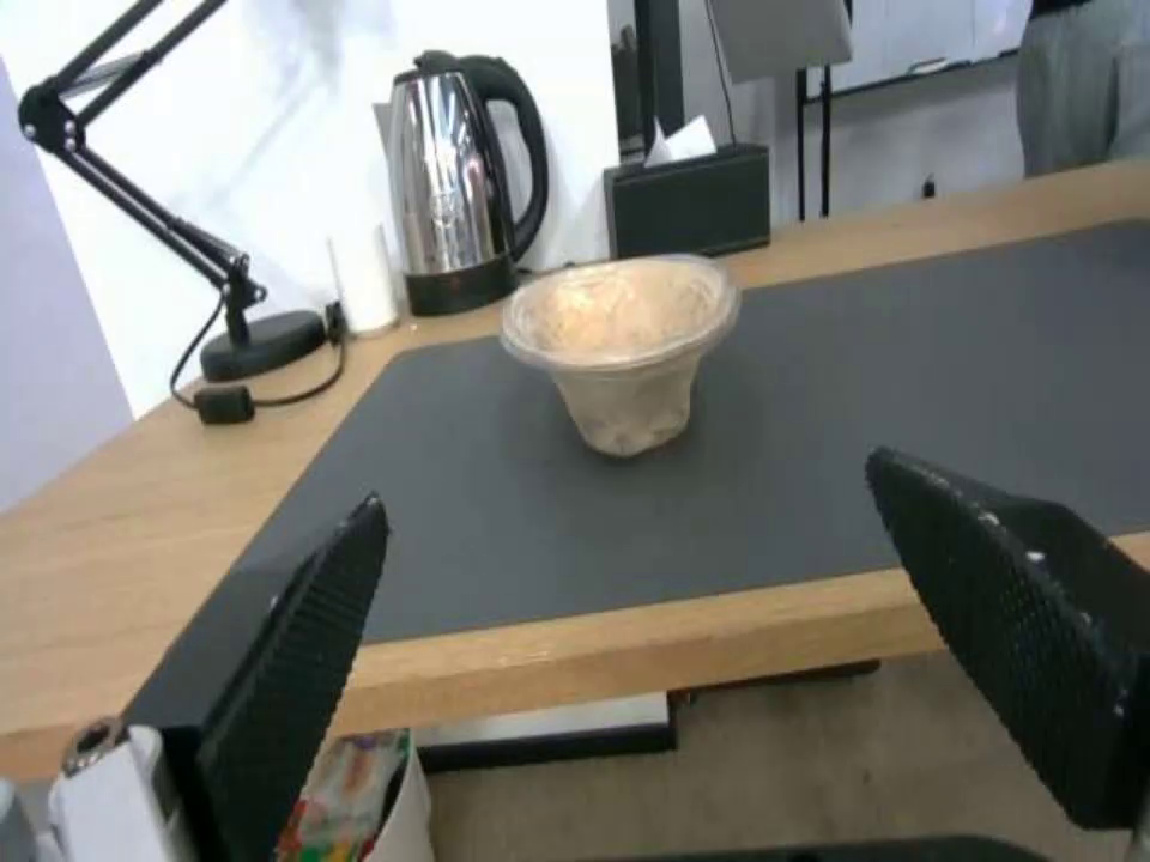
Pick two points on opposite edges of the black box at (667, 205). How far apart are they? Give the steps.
Real size ≈ 20.9 cm
Edge pixels: (606, 212), (769, 195)
Size in the image = sqrt((769 - 606)^2 + (212 - 195)^2) = 164 px
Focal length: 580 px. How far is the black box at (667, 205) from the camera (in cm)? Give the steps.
Depth = focal length * real size / size in the image = 580 * 20.9 / 164 = 73.9 cm
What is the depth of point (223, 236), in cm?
87.2
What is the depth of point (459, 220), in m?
0.714
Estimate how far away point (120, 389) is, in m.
0.950
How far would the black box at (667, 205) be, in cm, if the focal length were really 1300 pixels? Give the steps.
Depth = focal length * real size / size in the image = 1300 * 20.9 / 164 = 165.7 cm
